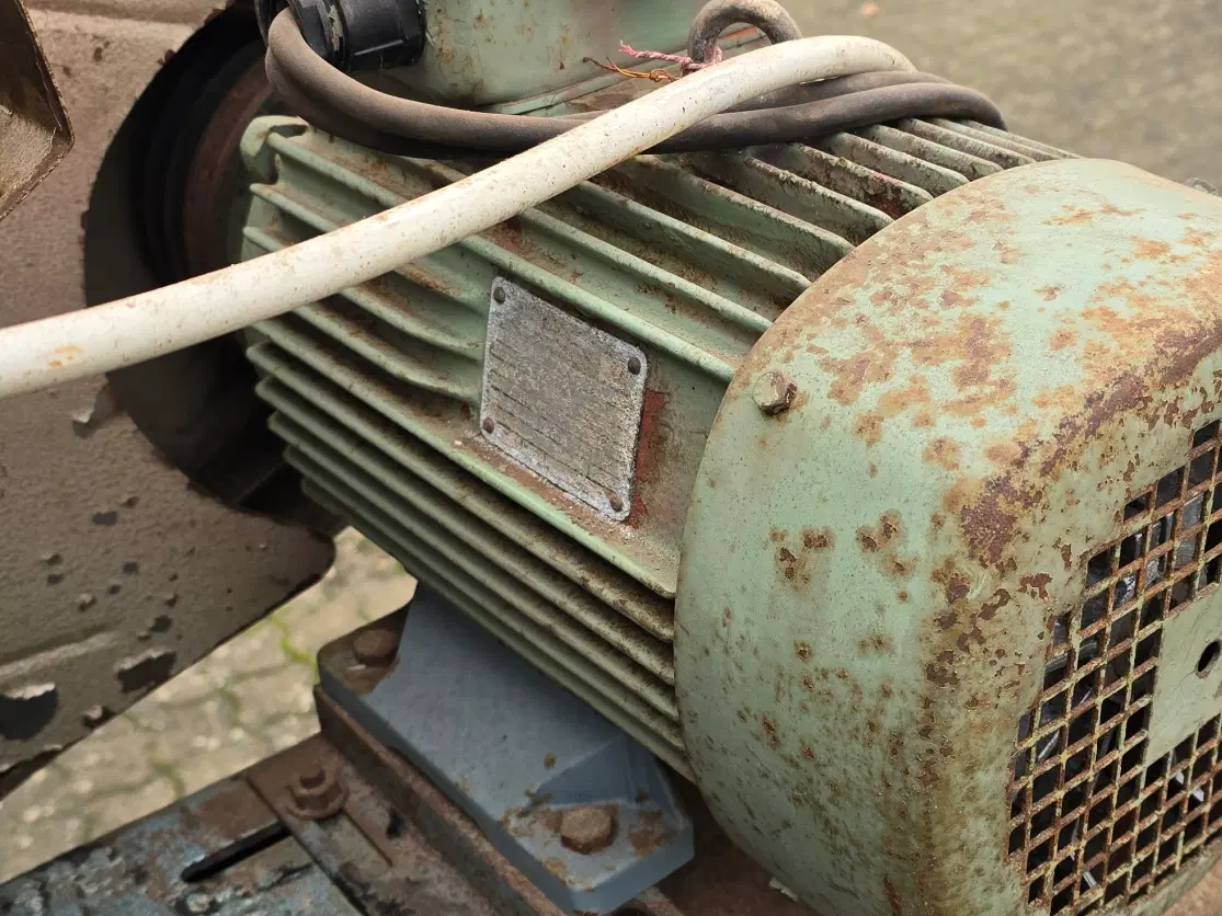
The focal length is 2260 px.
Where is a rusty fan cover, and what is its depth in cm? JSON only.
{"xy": [1117, 634], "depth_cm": 68.1}
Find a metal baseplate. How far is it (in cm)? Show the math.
Position in the image: (520, 759)
Edge pixels: (334, 644), (665, 874)
Apparent size = sqrt((665 - 334)^2 + (874 - 644)^2) = 403 px
Actual size: about 15.0 cm
Depth = focal length * actual size / apparent size = 2260 * 15.0 / 403 = 84.1 cm
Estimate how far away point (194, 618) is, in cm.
95.9
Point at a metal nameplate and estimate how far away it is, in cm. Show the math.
Position in the image: (562, 399)
Edge pixels: (499, 278), (627, 516)
Apparent size = sqrt((627 - 499)^2 + (516 - 278)^2) = 270 px
Actual size: about 9.1 cm
Depth = focal length * actual size / apparent size = 2260 * 9.1 / 270 = 76.2 cm
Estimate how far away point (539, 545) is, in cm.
76.4
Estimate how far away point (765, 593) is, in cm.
66.2
